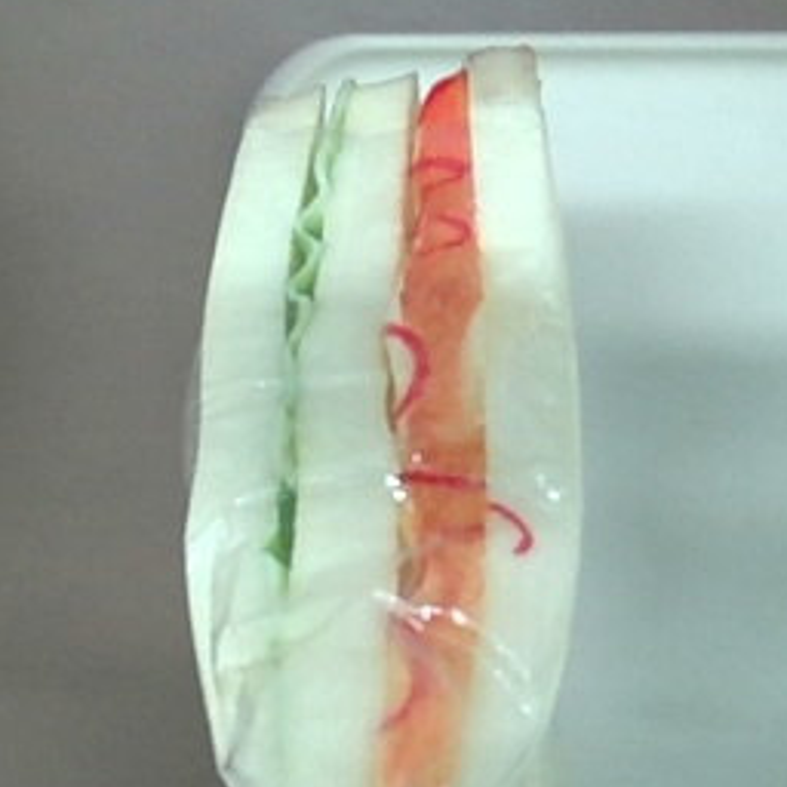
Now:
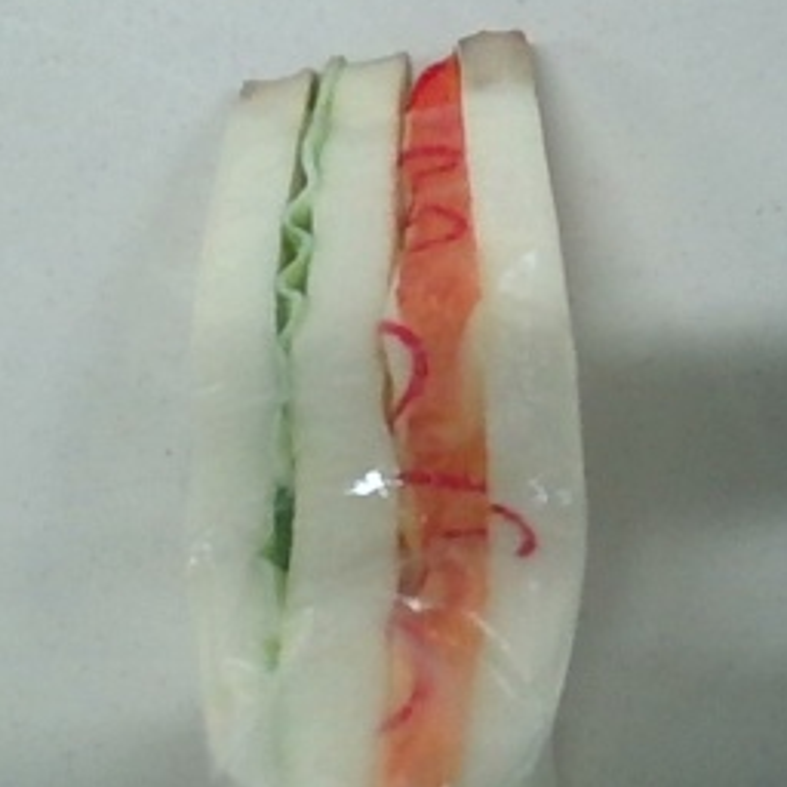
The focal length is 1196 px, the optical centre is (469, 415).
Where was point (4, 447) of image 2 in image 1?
[705, 493]
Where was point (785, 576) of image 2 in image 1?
out of view
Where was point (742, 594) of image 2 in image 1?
out of view
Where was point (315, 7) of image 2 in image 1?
out of view
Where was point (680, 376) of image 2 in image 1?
out of view
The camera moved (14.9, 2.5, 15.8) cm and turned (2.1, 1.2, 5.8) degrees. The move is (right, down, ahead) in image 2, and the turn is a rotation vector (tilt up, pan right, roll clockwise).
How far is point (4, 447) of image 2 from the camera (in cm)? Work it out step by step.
Match in image 1: (705, 493)
Lens distortion: small
With the camera's turn undone = (705, 493) rotated by (-2.1, -1.2, -5.8) degrees = (689, 514)
Disparity in x = 689 - 4 = 685 px
Pixels from centre = 689 - 469 = 220 px
Depth = (focal length * move right - pixels from centre * move ahead) / disparity = (1196 * 14.9 - 220 * 15.8) / 685 = (17820.4 - 3476) / 685 = 14344.4 / 685 = 20.9 cm
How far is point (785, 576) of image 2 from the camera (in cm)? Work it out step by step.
Match in image 1: out of view, so can't triangulate
Depth by eye: about 20.8 cm
